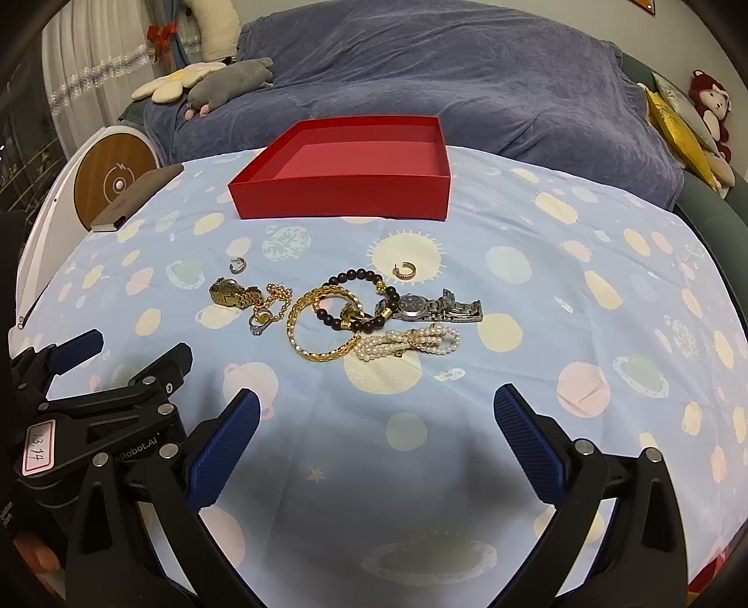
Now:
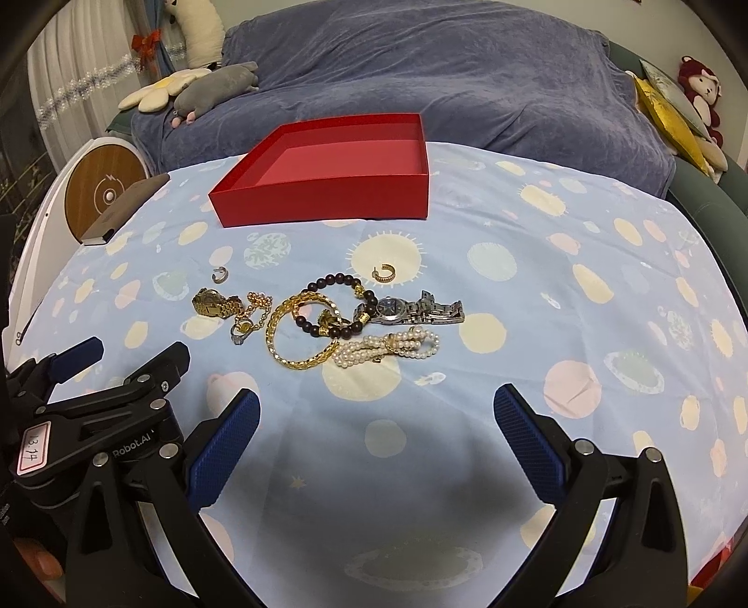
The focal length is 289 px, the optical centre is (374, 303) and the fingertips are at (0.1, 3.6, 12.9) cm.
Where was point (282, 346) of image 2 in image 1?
[302, 338]
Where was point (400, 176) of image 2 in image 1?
[420, 177]
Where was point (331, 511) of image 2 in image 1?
[350, 504]
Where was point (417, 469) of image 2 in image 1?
[437, 462]
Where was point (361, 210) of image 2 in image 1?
[381, 208]
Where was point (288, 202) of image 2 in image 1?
[309, 197]
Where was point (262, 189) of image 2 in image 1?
[281, 182]
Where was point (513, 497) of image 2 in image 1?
[525, 493]
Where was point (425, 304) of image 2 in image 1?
[446, 302]
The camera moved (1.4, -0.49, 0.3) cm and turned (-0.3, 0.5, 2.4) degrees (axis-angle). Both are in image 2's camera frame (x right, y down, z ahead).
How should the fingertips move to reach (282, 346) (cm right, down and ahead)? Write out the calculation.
Same point in image 1: (302, 338)
Lens distortion: too large to triangulate
Depth by eye ≈ 19.9 cm
Right of the camera ≈ -6.6 cm
Down from the camera ≈ 3.1 cm
Offset = (right, down, depth) - fingertips = (-6.6, 3.1, 19.9) - (0.1, 3.6, 12.9) = (-6.7, -0.5, 7.0) cm
Between the fingers? no
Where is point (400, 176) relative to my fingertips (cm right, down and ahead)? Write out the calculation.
Same point in image 1: (420, 177)
Lens distortion: too large to triangulate
Depth by eye ≈ 24.2 cm
Right of the camera ≈ 2.4 cm
Down from the camera ≈ -11.5 cm
Offset = (right, down, depth) - fingertips = (2.4, -11.5, 24.2) - (0.1, 3.6, 12.9) = (2.3, -15.1, 11.3) cm
Between the fingers? no
